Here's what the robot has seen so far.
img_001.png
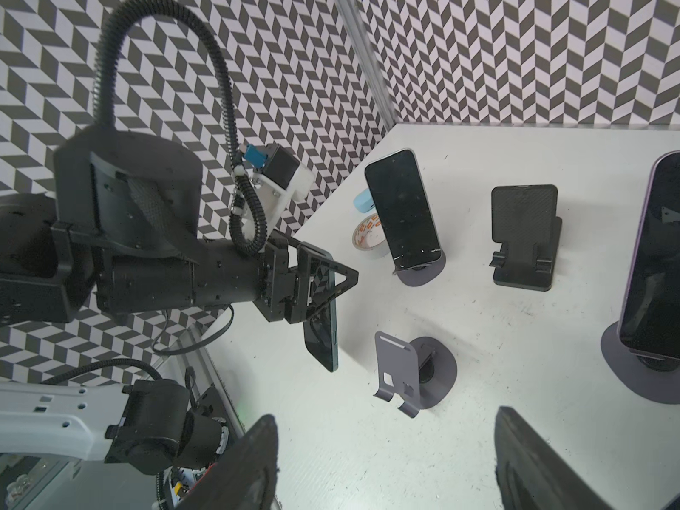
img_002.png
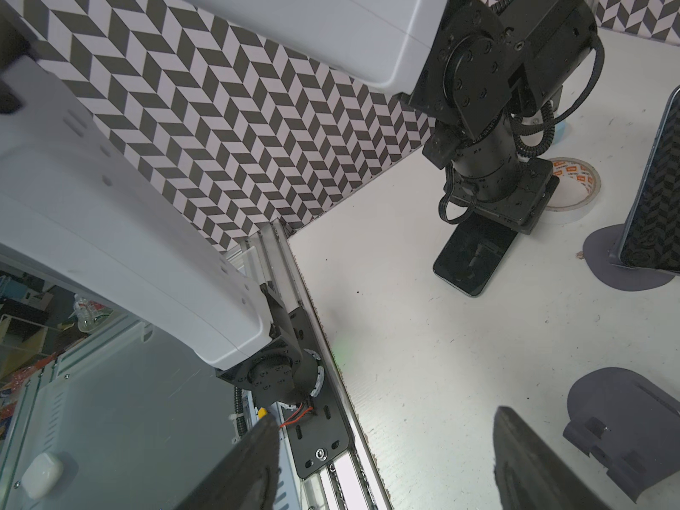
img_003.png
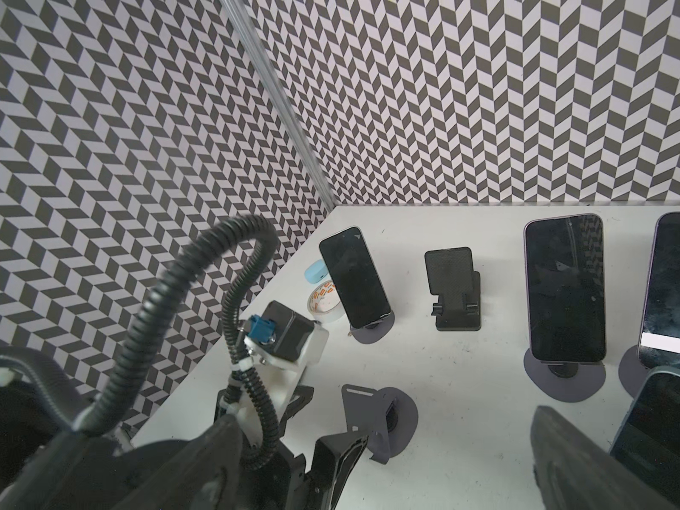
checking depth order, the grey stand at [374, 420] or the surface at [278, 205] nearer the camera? The grey stand at [374, 420] is nearer.
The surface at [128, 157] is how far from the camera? Around 24 inches.
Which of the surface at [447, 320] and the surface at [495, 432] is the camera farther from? The surface at [447, 320] is further.
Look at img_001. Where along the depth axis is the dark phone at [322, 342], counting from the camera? 13 inches, roughly.
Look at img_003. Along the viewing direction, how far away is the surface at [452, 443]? Depth: 13 inches.
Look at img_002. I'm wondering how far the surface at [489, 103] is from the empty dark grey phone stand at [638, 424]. roughly 9 inches
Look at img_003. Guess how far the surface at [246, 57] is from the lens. 29 inches from the camera.
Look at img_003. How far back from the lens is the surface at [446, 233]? The surface at [446, 233] sits about 23 inches away.
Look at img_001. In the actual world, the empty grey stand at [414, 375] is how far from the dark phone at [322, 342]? Estimated: 4 inches.
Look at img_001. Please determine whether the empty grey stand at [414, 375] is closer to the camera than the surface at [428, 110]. yes
